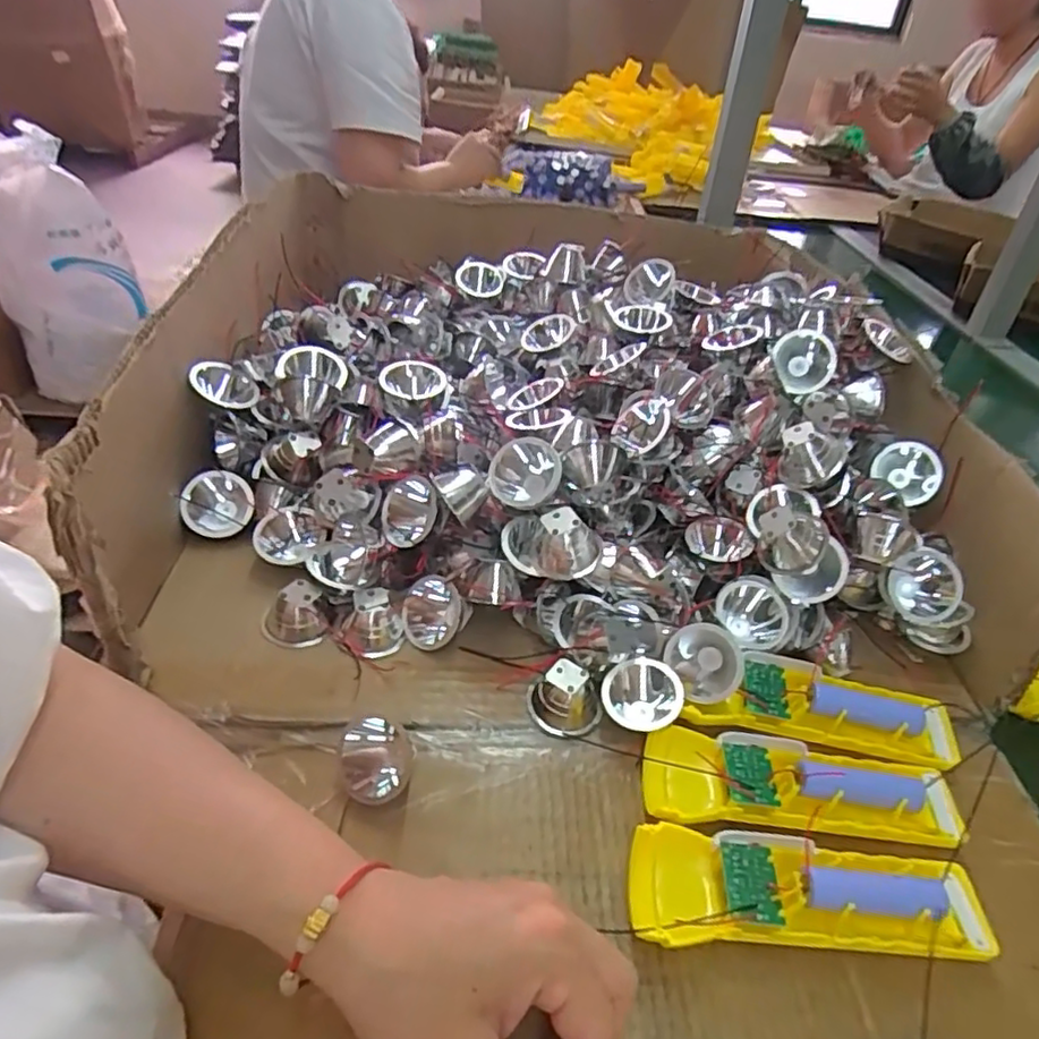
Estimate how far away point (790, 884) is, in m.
0.30
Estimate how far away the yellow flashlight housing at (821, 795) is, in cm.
35.6
